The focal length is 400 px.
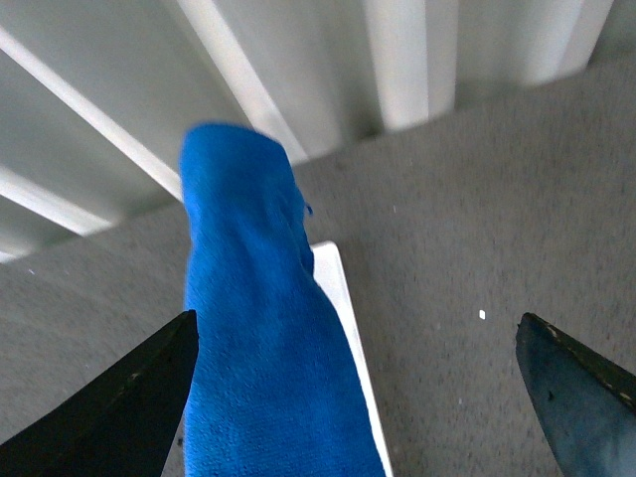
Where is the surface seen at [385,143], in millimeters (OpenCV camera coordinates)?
(80, -120, 472)

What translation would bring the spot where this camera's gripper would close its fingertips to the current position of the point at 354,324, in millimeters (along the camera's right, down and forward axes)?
(26, 55, 281)

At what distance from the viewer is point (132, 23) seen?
0.337 meters

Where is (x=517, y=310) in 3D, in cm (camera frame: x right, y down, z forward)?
(17.7, 5.9, 35.1)

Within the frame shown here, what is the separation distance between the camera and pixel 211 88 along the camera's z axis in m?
0.416

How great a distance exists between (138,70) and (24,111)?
0.446 feet

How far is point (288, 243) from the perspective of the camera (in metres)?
0.268

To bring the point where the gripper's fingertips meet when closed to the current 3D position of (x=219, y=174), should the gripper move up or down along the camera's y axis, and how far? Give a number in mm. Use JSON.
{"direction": "up", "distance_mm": 73}

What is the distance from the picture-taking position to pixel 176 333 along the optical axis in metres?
0.088

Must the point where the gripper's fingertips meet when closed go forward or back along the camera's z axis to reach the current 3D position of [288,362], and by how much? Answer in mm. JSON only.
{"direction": "forward", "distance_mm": 131}

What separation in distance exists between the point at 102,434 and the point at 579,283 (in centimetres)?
38.8

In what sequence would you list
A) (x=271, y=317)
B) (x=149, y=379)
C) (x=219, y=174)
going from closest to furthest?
(x=149, y=379) < (x=271, y=317) < (x=219, y=174)

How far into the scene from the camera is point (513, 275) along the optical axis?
1.195 feet

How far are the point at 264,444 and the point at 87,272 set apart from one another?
41.4 cm

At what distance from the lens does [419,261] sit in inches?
15.57

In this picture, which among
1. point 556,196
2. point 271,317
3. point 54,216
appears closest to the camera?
point 271,317

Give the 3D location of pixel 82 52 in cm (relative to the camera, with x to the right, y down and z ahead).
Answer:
(-19.4, -15.9, 32.4)

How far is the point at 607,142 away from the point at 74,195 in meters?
0.594

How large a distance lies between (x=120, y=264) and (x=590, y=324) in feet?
1.684

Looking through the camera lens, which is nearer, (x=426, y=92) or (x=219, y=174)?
(x=219, y=174)

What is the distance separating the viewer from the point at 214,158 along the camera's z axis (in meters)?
0.299

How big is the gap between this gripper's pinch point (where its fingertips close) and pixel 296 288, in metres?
0.152

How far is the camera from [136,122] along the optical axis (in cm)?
38.8

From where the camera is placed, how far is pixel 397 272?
1.302 feet

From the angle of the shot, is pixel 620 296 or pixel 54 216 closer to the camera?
pixel 620 296

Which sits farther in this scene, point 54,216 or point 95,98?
point 54,216

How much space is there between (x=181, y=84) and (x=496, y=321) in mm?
380
